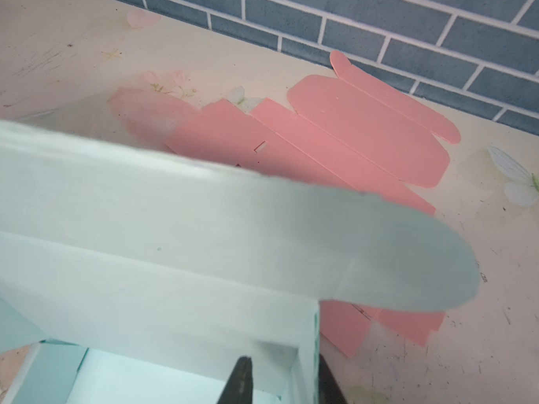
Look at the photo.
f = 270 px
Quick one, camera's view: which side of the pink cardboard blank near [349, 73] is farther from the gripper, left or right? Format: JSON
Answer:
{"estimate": "right"}
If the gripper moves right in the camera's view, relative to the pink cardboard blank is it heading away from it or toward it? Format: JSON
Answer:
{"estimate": "toward it"}
